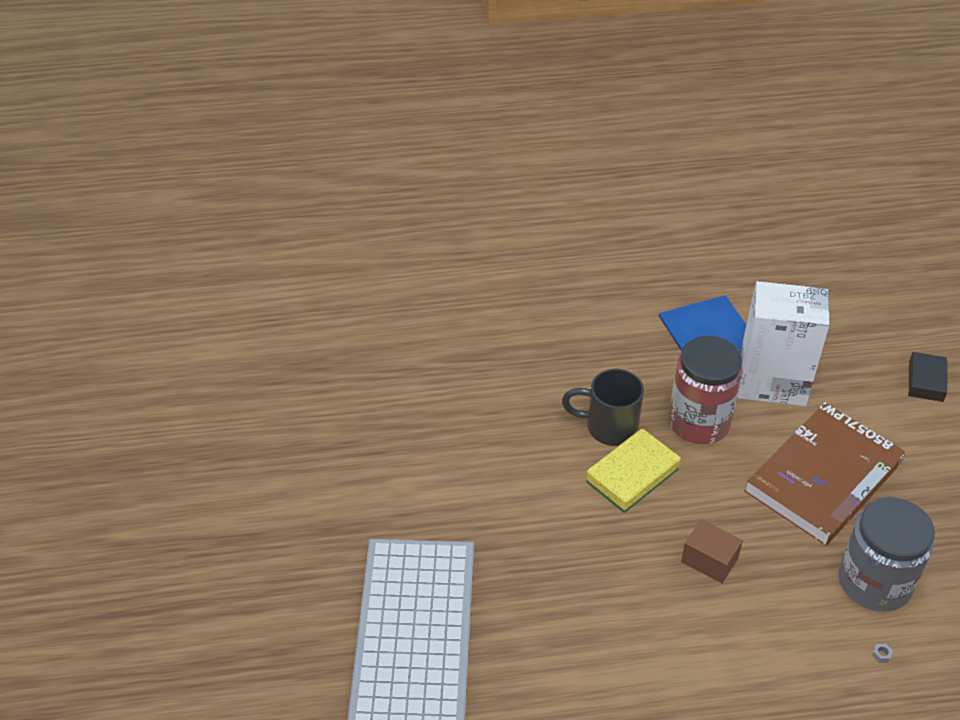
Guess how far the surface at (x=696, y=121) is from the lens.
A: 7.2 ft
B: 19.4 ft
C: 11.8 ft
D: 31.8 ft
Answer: A
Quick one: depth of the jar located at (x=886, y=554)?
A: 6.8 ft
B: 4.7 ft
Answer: B
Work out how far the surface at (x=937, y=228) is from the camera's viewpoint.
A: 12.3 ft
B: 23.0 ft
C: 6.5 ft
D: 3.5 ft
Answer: C
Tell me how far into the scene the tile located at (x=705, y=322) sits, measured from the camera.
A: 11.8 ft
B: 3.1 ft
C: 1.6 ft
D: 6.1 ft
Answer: D
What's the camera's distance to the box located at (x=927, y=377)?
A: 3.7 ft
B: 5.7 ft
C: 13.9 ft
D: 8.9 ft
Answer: B
